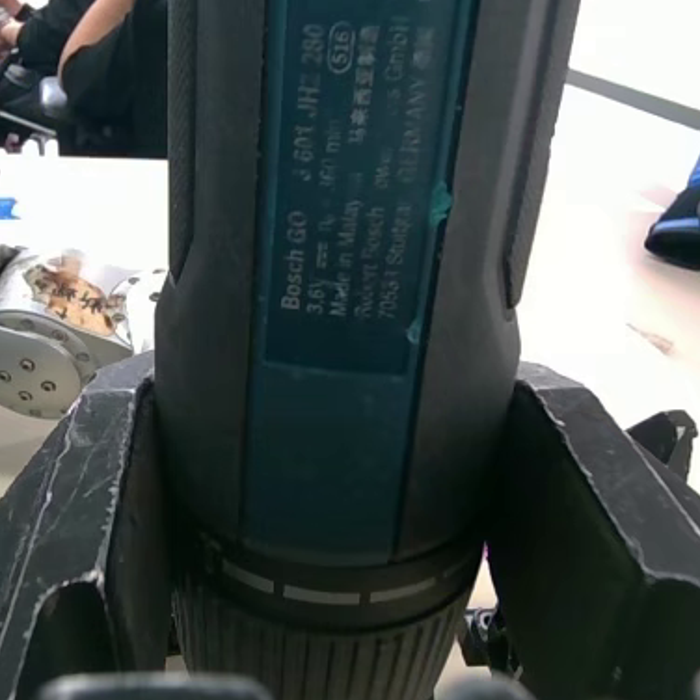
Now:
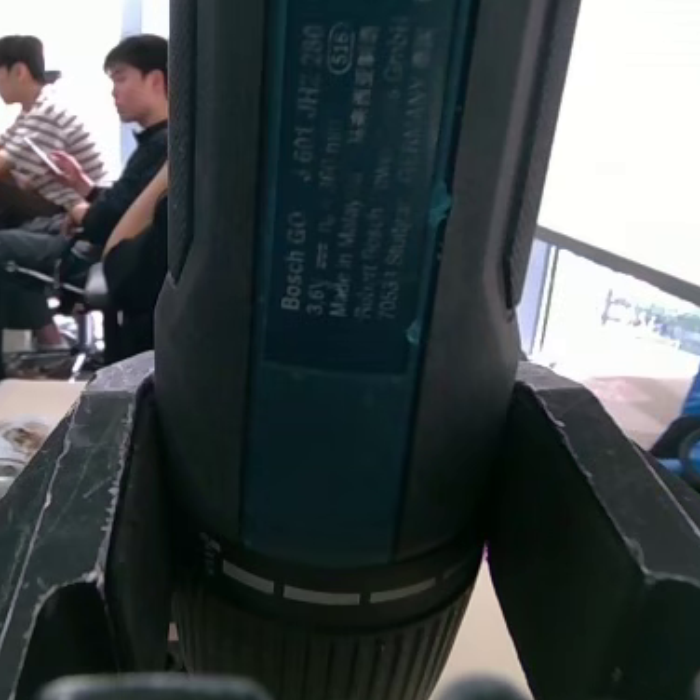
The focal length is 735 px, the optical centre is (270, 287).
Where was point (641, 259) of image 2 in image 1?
[613, 73]
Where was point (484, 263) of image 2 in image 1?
on the gripper
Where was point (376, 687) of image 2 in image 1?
on the gripper
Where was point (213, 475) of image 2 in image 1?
on the gripper
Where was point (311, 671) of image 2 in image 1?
on the gripper
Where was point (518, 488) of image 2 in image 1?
on the gripper
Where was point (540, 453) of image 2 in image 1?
on the gripper
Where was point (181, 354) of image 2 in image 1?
on the gripper
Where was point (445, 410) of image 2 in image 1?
on the gripper
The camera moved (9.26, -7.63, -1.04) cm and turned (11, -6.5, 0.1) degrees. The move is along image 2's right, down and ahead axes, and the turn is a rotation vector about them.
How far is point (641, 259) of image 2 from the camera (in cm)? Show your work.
Same point in image 1: (613, 73)
Lens distortion: small
Without the rotation = (613, 73) rotated by (-11, 6.5, -0.1) degrees = (705, 211)
Disparity in x = 705 - 641 = 64 px
Pixels from centre = 705 - 270 = 435 px
Depth = (focal length * move right - pixels from centre * move ahead) / disparity = (735 * 9.26 - 435 * (-1.04)) / 64 = (6806.1 - (-452.4)) / 64 = 7258.5 / 64 = 113.4 cm
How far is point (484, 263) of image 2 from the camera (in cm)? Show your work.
Same point in image 1: it moves with the camera, so can't triangulate
Estimated depth ≈ 6.3 cm
